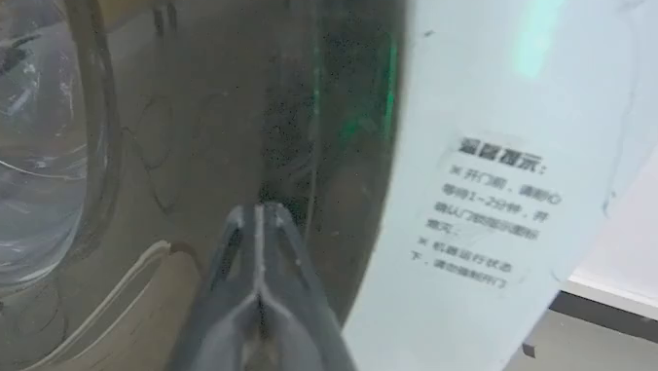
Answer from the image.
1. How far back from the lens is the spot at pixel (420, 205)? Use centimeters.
roughly 14 centimeters
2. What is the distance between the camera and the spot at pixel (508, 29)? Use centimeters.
roughly 11 centimeters
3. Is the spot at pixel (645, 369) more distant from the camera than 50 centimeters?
yes
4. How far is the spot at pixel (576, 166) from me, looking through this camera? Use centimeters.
roughly 13 centimeters
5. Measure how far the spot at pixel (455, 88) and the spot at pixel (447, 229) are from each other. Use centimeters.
roughly 4 centimeters
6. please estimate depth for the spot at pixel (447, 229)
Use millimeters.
roughly 144 millimeters
